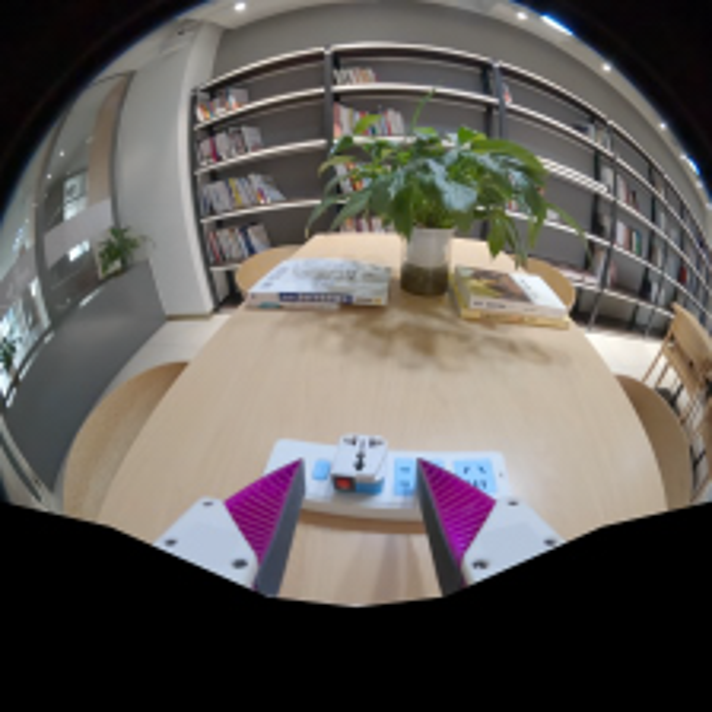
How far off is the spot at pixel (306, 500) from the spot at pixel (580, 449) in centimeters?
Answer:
roughly 29 cm
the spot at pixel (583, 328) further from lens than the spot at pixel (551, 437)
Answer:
yes
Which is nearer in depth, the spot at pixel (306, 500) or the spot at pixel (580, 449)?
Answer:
the spot at pixel (306, 500)
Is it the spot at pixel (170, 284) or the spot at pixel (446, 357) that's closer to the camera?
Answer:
the spot at pixel (446, 357)
